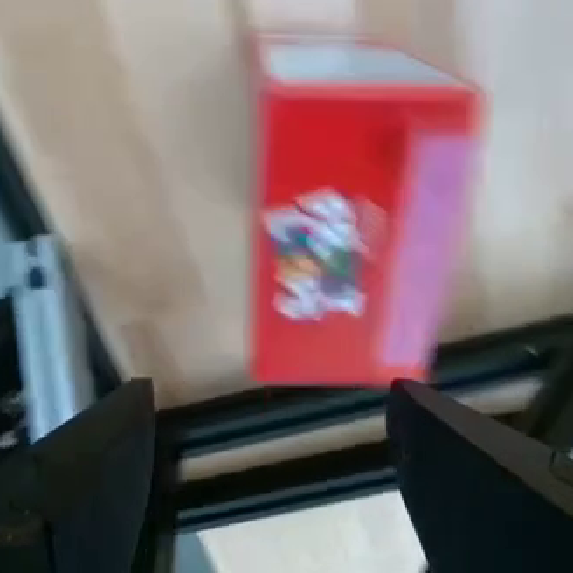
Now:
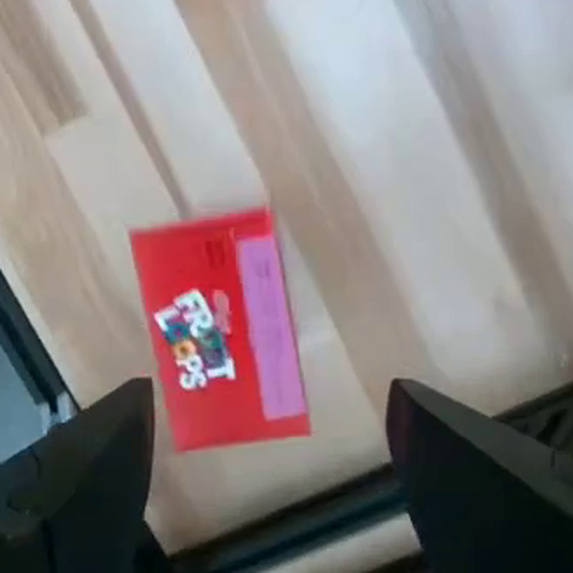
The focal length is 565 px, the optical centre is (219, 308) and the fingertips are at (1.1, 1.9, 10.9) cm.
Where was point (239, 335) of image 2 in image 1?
[378, 264]
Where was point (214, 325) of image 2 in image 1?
[352, 247]
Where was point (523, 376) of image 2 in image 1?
[561, 290]
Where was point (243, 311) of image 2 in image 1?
[395, 236]
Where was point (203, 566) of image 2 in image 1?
[187, 432]
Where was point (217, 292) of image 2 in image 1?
[368, 204]
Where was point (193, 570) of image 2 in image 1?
[176, 436]
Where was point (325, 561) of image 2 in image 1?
[309, 437]
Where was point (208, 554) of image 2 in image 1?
[193, 420]
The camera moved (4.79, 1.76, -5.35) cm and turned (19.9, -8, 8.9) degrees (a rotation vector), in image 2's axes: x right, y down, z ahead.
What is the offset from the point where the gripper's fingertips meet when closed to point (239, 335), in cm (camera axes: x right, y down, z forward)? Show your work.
Same point in image 1: (378, 264)
Lens distortion: small
With the camera's turn undone = (378, 264) rotated by (-19.9, 8, -8.9) degrees = (480, 433)
Shift in x = 480 - 239 = 241 px
Pixels from centre = 480 - 219 = 261 px
Depth = (focal length × move right - pixels from centre × move ahead) / shift = (565 × 4.79 - 261 × (-5.35)) / 241 = (2706.35 - (-1396.35)) / 241 = 4102.7 / 241 = 17.0 cm
Right of the camera = (x - centre x) × depth / focal length = (239 - 219) × 17.0 / 565 = 0.6 cm
Down from the camera = (y - centre y) × depth / focal length = (335 - 308) × 17.0 / 565 = 0.8 cm
Offset = (right, down, depth) - fingertips = (0.6, 0.8, 17.0) - (1.1, 1.9, 10.9) = (-0.5, -1.1, 6.1) cm
Would the fingertips close on that exact spot? no
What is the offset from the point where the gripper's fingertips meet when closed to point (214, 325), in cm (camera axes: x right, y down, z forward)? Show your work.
Same point in image 1: (352, 247)
Lens distortion: small
With the camera's turn undone = (352, 247) rotated by (-19.9, 8, -8.9) degrees = (446, 419)
Shift in x = 446 - 214 = 232 px
Pixels from centre = 446 - 219 = 227 px
Depth = (focal length × move right - pixels from centre × move ahead) / shift = (565 × 4.79 - 227 × (-5.35)) / 232 = (2706.35 - (-1214.45)) / 232 = 3920.8 / 232 = 16.9 cm
Right of the camera = (x - centre x) × depth / focal length = (214 - 219) × 16.9 / 565 = -0.1 cm
Down from the camera = (y - centre y) × depth / focal length = (325 - 308) × 16.9 / 565 = 0.5 cm
Offset = (right, down, depth) - fingertips = (-0.1, 0.5, 16.9) - (1.1, 1.9, 10.9) = (-1.2, -1.4, 6.0) cm
Would the fingertips close on that exact spot? no
